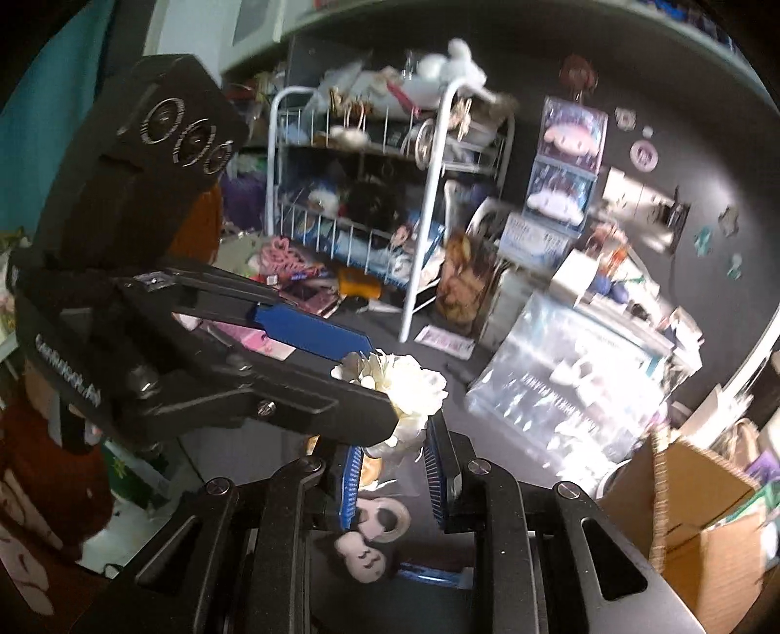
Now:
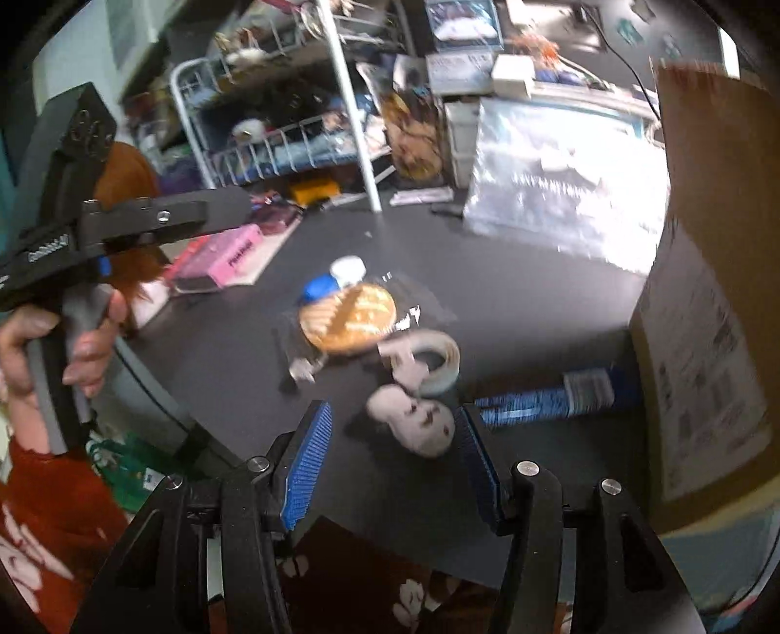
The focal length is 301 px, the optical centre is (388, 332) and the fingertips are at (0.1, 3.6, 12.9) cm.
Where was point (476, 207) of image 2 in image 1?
[481, 389]
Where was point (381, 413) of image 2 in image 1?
[343, 551]
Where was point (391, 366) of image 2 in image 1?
[360, 519]
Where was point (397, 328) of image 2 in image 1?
[375, 488]
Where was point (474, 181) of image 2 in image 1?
[491, 365]
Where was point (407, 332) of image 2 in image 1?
[380, 493]
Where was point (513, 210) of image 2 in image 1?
[508, 405]
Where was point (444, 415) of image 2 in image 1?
[381, 562]
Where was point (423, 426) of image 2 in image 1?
[366, 567]
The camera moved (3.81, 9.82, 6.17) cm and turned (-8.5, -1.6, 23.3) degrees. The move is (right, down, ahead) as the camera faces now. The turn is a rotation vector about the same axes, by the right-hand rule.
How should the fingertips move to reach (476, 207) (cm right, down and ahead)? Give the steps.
In image 1: (481, 389)
Lens distortion: too large to triangulate
Depth by eye ≈ 28.3 cm
Right of the camera ≈ 9.1 cm
Down from the camera ≈ -13.0 cm
From the fingertips = (right, down, depth) - fingertips = (9.1, -13.0, 28.3) - (0.1, 3.6, 12.9) = (9.0, -16.6, 15.4) cm
Between the fingers? no
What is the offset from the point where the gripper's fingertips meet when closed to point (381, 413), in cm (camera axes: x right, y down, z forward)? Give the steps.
In image 1: (343, 551)
Lens distortion: too large to triangulate
Depth by eye ≈ 14.9 cm
Right of the camera = (x - centre x) × depth / focal length = (381 - 388) × 14.9 / 301 = -0.3 cm
Down from the camera = (y - centre y) × depth / focal length = (413 - 332) × 14.9 / 301 = 4.0 cm
From the fingertips = (right, down, depth) - fingertips = (-0.3, 4.0, 14.9) - (0.1, 3.6, 12.9) = (-0.4, 0.4, 2.0) cm
Between the fingers? no
